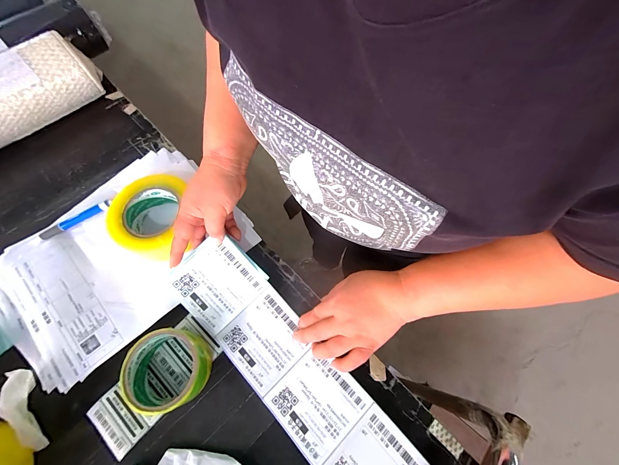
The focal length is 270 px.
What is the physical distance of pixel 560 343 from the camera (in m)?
1.165

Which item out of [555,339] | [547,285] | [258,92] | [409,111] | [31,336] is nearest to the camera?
[409,111]

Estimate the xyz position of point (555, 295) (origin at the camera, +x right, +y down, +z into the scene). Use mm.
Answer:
(239, 61, 262)

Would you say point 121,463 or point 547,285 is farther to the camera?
point 121,463

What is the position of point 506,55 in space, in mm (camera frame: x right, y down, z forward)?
(85, -77, 117)

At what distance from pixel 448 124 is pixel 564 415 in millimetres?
1505

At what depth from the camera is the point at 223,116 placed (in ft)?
1.090

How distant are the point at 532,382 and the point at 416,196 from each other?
4.596ft

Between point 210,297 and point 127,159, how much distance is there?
31.3cm

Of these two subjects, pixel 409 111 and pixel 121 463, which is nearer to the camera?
pixel 409 111

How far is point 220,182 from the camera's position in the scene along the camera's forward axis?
0.329 metres

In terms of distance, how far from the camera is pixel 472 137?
147 mm

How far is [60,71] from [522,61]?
2.157 ft

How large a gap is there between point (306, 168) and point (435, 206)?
4.22 inches

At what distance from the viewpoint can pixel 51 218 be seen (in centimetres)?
43.8

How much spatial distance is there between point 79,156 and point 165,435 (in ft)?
1.577

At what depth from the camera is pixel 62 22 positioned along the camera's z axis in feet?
1.657

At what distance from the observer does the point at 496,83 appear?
0.126m

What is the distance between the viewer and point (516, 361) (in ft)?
3.777

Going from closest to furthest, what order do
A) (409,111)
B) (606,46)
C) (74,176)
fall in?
(606,46), (409,111), (74,176)

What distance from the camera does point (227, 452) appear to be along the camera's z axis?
32.3 cm

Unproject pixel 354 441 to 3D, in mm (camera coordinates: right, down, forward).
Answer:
(54, 251, 326)

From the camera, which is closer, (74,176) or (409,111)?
(409,111)
